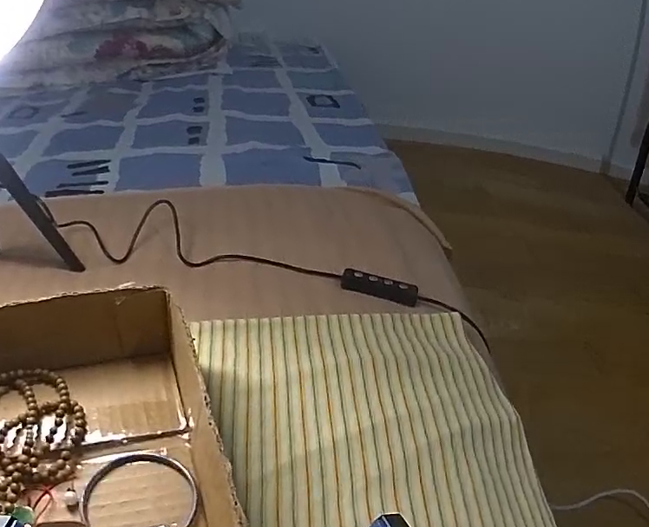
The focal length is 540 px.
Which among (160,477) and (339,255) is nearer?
(160,477)

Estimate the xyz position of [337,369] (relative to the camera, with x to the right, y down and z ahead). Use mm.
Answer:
(10, 74, 373)

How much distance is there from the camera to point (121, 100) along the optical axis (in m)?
0.937

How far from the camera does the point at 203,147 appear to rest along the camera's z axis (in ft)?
2.440

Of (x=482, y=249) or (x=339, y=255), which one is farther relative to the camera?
(x=482, y=249)

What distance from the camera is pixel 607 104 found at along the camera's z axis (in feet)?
5.547

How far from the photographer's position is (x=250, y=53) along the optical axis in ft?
4.300

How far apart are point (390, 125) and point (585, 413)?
3.688 ft

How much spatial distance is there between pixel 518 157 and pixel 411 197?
1277mm

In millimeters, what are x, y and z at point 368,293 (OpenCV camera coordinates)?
(38, 25, 464)

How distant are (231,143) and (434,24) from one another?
3.493 ft

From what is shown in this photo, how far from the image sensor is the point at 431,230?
586mm

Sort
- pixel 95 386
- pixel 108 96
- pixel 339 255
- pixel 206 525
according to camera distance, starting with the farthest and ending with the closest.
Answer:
pixel 108 96, pixel 339 255, pixel 95 386, pixel 206 525

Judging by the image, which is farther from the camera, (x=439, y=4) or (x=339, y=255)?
(x=439, y=4)

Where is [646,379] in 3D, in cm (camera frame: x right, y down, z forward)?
(66.2, 18.3, 92.0)

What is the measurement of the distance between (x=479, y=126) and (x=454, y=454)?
158.0 cm

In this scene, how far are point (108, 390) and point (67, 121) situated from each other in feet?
2.223

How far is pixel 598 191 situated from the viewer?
1.663 meters

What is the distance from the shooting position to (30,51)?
3.156 feet

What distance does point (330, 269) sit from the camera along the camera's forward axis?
19.26 inches

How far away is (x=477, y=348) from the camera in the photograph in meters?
0.418

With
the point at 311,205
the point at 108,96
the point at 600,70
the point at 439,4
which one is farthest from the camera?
the point at 600,70

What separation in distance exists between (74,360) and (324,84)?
90.0 cm
